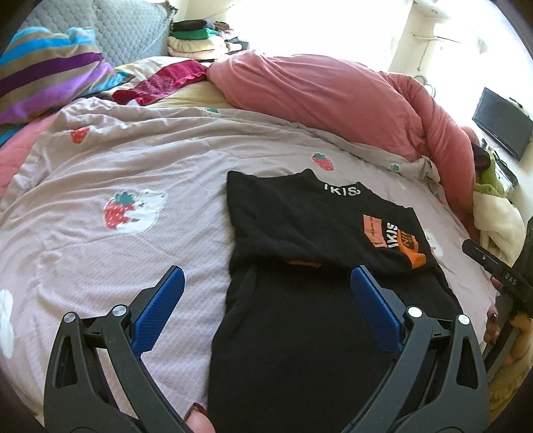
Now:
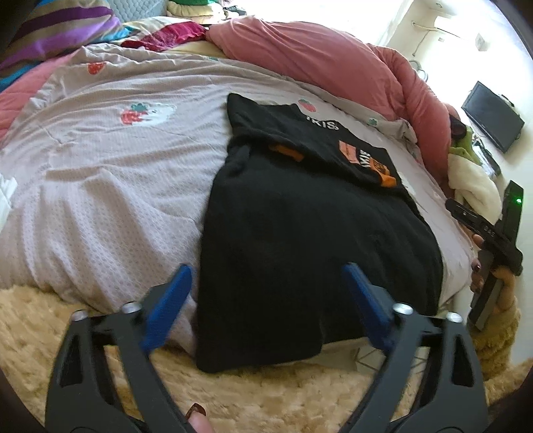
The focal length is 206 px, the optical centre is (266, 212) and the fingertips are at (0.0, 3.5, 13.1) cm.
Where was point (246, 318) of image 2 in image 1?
out of view
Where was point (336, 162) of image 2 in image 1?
[360, 257]
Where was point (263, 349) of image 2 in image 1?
out of view
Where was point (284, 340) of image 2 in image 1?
out of view
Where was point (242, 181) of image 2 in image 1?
[246, 342]
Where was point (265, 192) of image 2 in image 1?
[274, 354]
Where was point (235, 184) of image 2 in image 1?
[238, 352]
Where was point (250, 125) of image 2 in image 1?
[256, 226]
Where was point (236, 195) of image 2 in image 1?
[239, 371]
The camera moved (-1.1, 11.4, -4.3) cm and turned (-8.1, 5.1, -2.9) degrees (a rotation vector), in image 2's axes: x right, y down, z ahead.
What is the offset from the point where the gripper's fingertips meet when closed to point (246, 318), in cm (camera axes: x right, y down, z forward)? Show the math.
Match in image 1: out of view, so can't triangulate
Estimated depth: about 13.9 cm
Right of the camera: about -1.5 cm
Down from the camera: about 7.9 cm
Offset = (right, down, depth) - fingertips = (-1.5, 7.9, 13.9) - (0.0, 3.5, 13.1) = (-1.5, 4.4, 0.8) cm
Between the fingers? no
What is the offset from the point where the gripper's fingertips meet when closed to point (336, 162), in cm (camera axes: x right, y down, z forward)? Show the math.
Match in image 1: (360, 257)
Lens distortion: too large to triangulate
Estimated depth: about 29.9 cm
Right of the camera: about 10.9 cm
Down from the camera: about -7.8 cm
Offset = (right, down, depth) - fingertips = (10.9, -7.8, 29.9) - (0.0, 3.5, 13.1) = (10.9, -11.3, 16.8) cm
Between the fingers? no
